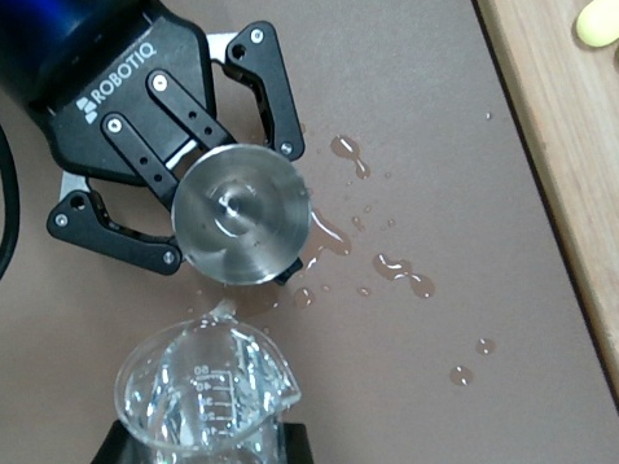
Q1. For a two-finger grasp, how wide is the silver disc? A rough figure will do. Tell me briefly.
A1. Close to 4cm.

Q2. Guess how far the silver disc is from the lens. A rough figure will do. Answer in a sentence.
A2. The silver disc sits about 14cm away.

